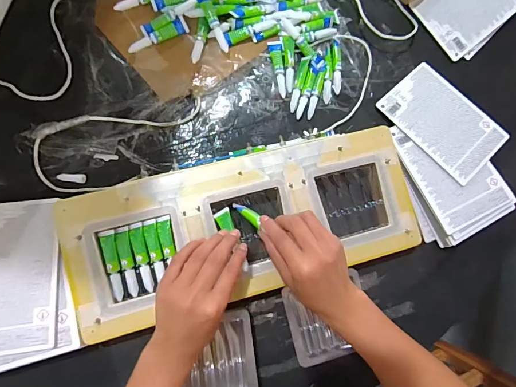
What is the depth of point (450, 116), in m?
0.508
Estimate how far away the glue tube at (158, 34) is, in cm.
46.4
